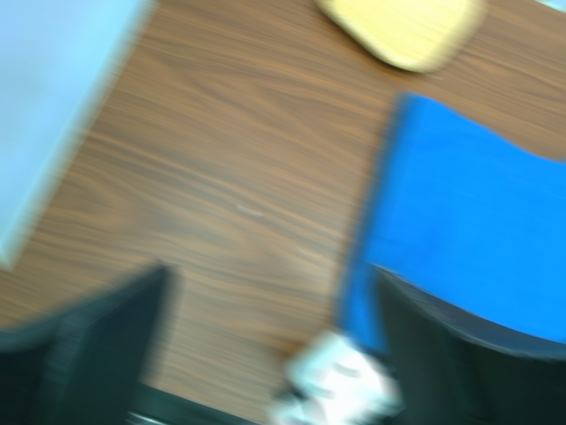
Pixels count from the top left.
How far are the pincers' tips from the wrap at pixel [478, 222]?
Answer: approx. 33.5 centimetres
